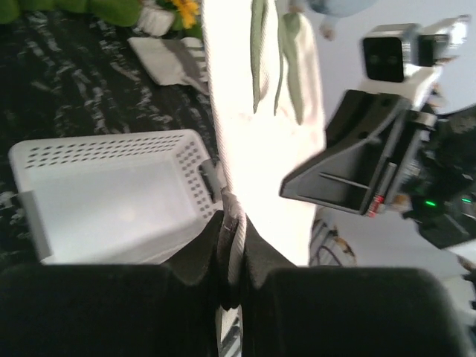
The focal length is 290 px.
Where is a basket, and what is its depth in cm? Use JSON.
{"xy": [111, 193], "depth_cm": 48.3}
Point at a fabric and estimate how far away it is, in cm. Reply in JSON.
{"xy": [253, 111], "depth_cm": 14.7}
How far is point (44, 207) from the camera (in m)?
0.410
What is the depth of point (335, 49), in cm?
68.0
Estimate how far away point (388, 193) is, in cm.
24.4
